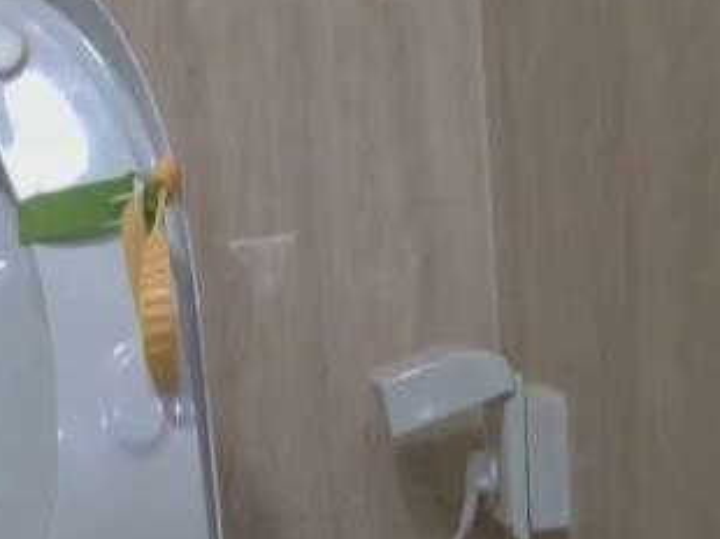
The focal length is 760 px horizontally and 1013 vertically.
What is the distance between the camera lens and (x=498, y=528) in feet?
2.288

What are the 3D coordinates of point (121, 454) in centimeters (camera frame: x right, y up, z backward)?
(-12.4, -7.1, -37.4)

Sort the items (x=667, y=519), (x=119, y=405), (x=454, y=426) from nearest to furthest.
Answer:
(x=119, y=405), (x=667, y=519), (x=454, y=426)

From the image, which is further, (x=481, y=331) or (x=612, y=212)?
(x=481, y=331)

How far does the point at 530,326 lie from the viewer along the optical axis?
0.715 meters

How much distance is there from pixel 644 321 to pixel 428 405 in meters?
0.187

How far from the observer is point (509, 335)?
735 millimetres

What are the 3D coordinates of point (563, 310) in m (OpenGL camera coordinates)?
(0.166, -0.026, -0.654)

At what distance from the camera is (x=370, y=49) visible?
763mm

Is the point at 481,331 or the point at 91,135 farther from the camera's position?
the point at 481,331

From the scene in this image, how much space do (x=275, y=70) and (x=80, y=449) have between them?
0.437 metres

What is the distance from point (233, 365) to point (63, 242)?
0.986 feet

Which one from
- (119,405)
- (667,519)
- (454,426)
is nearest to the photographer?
(119,405)

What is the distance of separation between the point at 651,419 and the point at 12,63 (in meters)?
0.454

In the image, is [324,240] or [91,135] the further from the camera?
[324,240]

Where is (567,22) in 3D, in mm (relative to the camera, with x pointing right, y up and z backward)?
(159, 144, -631)

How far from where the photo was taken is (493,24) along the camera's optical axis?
77.1 cm

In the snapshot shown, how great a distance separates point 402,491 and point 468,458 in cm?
6.5

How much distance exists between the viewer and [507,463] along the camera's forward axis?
2.176 ft

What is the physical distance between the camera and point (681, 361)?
0.494 metres

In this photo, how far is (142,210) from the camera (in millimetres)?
410

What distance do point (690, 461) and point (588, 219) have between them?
17.0 cm

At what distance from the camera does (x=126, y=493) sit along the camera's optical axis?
365 mm
